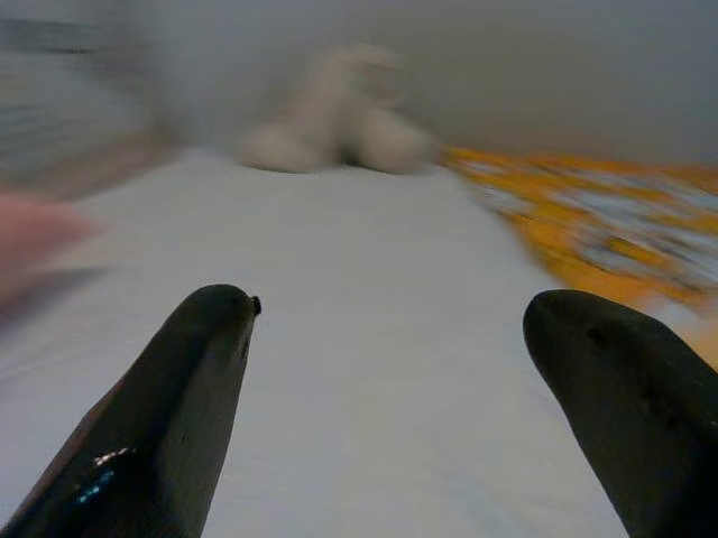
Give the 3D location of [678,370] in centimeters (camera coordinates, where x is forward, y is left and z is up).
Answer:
(6.5, -4.6, -1.5)

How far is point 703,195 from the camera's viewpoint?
3.312ft

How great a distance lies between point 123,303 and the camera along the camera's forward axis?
0.513 meters

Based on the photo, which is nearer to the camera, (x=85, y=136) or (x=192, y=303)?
(x=192, y=303)

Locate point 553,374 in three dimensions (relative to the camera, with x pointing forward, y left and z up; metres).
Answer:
(0.093, -0.040, -0.023)

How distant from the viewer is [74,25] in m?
0.962

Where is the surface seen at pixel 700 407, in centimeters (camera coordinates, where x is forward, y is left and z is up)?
(5.9, -4.5, -1.9)

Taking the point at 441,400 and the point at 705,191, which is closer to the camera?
the point at 441,400

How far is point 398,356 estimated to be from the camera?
1.472 ft

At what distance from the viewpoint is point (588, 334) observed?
0.079m

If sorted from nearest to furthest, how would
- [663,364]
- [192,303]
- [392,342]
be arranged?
[663,364], [192,303], [392,342]

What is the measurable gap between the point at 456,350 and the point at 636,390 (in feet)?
1.329

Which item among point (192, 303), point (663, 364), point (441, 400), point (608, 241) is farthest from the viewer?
point (608, 241)

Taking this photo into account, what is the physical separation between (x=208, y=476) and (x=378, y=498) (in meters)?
0.261

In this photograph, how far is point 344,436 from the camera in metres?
0.350

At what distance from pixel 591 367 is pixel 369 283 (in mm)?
515

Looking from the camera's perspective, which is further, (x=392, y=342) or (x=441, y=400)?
(x=392, y=342)

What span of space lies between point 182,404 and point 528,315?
0.074 meters

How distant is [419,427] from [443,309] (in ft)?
0.651

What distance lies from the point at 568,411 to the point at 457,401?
1.039ft

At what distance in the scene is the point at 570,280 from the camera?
603 millimetres

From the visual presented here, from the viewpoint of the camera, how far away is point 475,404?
389mm

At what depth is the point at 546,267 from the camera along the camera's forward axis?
0.655 meters
